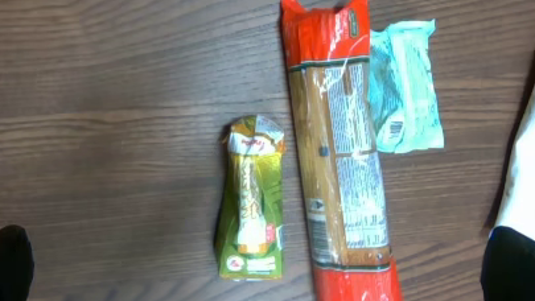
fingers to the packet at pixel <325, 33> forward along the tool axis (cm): 28.8
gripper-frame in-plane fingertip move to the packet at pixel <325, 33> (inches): right 2.6, then down 1.6
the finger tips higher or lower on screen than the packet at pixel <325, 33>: lower
